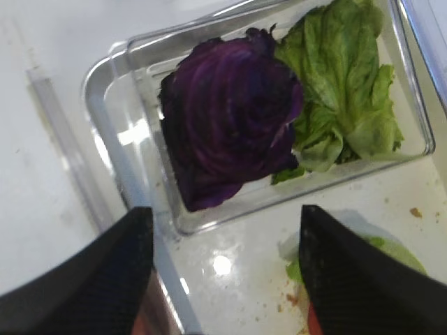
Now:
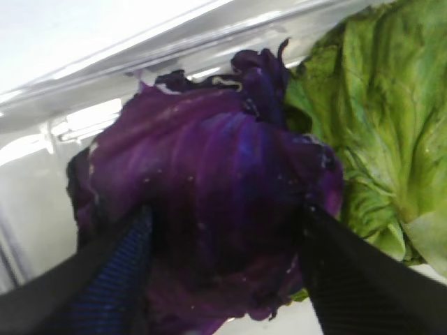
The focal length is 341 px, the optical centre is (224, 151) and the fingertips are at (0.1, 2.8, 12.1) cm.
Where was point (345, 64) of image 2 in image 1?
[305, 37]
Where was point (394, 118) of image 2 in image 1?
[332, 66]
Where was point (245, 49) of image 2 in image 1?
[252, 27]
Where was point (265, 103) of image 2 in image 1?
[262, 52]
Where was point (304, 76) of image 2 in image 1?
[285, 47]
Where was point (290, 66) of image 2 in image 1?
[277, 39]
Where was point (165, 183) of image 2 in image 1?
[211, 85]
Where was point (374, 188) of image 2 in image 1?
[323, 107]
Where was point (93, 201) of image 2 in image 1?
[174, 97]
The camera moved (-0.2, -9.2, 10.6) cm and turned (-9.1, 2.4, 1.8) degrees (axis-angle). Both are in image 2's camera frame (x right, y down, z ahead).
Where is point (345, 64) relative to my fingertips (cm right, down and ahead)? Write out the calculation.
Match in image 1: (305, 37)
Lens distortion: small
Corrected for the turn = (305, 37) rotated by (9.1, -2.4, -1.8) degrees = (290, -28)
Disparity in y = -28 − 64 = -92 px
Pixels from centre = -28 − 151 = -179 px
Depth = (focal length × move down − pixels from centre × move ahead) ÷ disparity = (341 × (-9.2) − (-179) × 10.6) ÷ (-92) = (-3137.2 − (-1897.4)) ÷ (-92) = -1239.8 ÷ (-92) = 13.5 cm
Right of the camera = (x − centre x) × depth ÷ focal length = (345 − 224) × 13.5 ÷ 341 = 4.8 cm
Down from the camera = (y − centre y) × depth ÷ focal length = (64 − 151) × 13.5 ÷ 341 = -3.4 cm
From the fingertips = (right, down, depth) − fingertips = (4.8, -3.4, 13.5) − (0.1, 2.8, 12.1) = (4.7, -6.2, 1.4) cm
Between the fingers? no
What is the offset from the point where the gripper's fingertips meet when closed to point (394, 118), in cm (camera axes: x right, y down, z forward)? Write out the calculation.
Match in image 1: (332, 66)
Lens distortion: small
Corrected for the turn = (332, 66) rotated by (9.1, -2.4, -1.8) degrees = (318, 4)
Disparity in y = 4 − 118 = -114 px
Pixels from centre = 4 − 151 = -147 px
Depth = (focal length × move down − pixels from centre × move ahead) ÷ disparity = (341 × (-9.2) − (-147) × 10.6) ÷ (-114) = (-3137.2 − (-1558.2)) ÷ (-114) = -1579 ÷ (-114) = 13.9 cm
Right of the camera = (x − centre x) × depth ÷ focal length = (394 − 224) × 13.9 ÷ 341 = 6.9 cm
Down from the camera = (y − centre y) × depth ÷ focal length = (118 − 151) × 13.9 ÷ 341 = -1.3 cm
From the fingertips = (right, down, depth) − fingertips = (6.9, -1.3, 13.9) − (0.1, 2.8, 12.1) = (6.8, -4.1, 1.8) cm
Between the fingers? no
